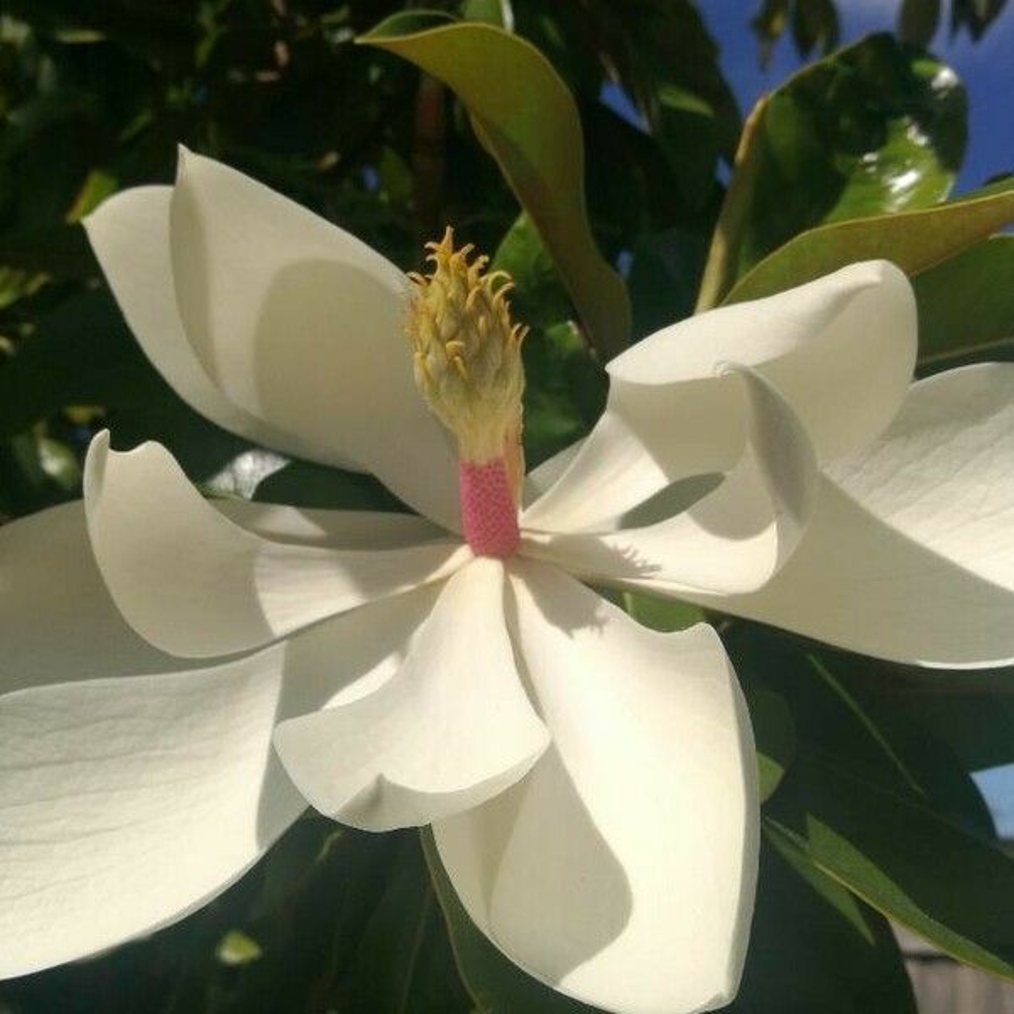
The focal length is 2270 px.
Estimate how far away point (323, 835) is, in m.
0.43
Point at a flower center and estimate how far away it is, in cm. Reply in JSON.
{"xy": [474, 384], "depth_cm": 39.2}
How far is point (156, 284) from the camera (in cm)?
39.0
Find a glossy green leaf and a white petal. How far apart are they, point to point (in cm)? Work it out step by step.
Glossy green leaf: at (526, 147), depth ≈ 40.9 cm
White petal: at (223, 563), depth ≈ 37.7 cm
Difference in the image plane ≈ 9.0 cm
Depth difference = 40.9 − 37.7 = 3.2 cm
Total distance = √(difference in the image plane² + depth difference²) = √(9.0² + 3.2²) = 9.6 cm
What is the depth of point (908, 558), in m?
0.36
